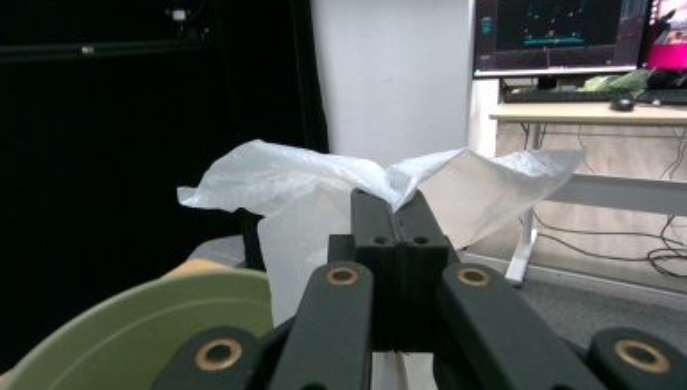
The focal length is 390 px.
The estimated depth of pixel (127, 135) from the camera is four feet.
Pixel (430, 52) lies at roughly five feet from the camera.
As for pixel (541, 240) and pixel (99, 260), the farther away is pixel (541, 240).
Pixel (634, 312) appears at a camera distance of five feet.
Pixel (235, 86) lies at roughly five feet from the camera.
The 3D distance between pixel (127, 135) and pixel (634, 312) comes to six feet.
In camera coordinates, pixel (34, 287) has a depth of four feet.
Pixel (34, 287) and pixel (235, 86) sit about three feet from each other.
